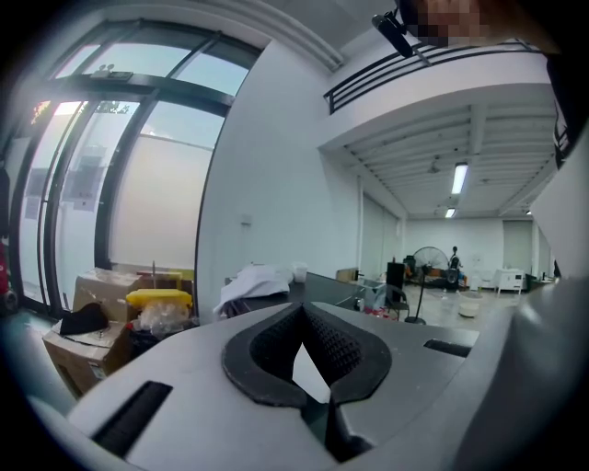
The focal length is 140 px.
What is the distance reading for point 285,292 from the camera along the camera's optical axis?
1.829ft

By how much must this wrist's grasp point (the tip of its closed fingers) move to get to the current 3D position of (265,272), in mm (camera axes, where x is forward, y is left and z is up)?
(460, 147, -108)

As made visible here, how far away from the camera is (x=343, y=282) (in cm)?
77.3

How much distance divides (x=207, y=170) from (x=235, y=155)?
1.110 feet

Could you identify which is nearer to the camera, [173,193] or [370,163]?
[173,193]

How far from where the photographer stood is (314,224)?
1668 millimetres

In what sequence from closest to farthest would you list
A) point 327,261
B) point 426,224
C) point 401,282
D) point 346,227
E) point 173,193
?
point 173,193 → point 327,261 → point 346,227 → point 401,282 → point 426,224

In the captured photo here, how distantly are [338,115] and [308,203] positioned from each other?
4.141 ft

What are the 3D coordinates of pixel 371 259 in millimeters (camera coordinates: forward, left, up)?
(3088, -1742, -603)

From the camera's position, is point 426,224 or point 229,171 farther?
point 426,224

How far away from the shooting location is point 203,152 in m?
1.17

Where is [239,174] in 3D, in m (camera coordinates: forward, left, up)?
(1.110, 0.512, 0.529)

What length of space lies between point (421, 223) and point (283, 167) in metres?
5.37

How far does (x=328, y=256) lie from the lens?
1.83 meters

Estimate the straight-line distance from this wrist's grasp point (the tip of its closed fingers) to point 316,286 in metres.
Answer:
0.62

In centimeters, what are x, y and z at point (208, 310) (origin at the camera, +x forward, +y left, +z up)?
(93.9, 73.2, -61.9)

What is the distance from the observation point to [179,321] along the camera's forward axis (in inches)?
22.96

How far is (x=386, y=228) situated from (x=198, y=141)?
4715 mm

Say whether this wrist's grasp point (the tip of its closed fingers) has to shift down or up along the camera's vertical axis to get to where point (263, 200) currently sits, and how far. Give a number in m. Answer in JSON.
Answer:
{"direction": "up", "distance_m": 0.378}

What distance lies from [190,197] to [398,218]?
5.79 metres

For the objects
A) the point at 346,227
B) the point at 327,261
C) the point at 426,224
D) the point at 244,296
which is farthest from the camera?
the point at 426,224

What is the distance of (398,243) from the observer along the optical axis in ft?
15.01

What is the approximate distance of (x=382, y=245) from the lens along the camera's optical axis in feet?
11.76

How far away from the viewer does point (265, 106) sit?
47.79 inches

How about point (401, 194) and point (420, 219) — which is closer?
point (401, 194)

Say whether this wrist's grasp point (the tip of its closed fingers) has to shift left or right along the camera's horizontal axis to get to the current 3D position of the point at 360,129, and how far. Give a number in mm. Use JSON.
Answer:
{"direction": "right", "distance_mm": 692}

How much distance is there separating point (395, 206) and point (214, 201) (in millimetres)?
4712
